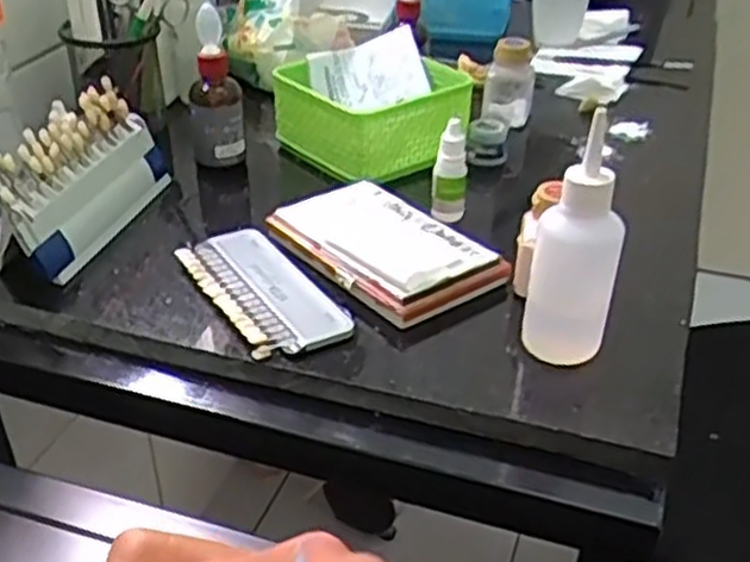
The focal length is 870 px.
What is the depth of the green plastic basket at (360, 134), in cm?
73.8
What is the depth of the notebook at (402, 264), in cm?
59.8
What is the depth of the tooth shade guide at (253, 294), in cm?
57.2
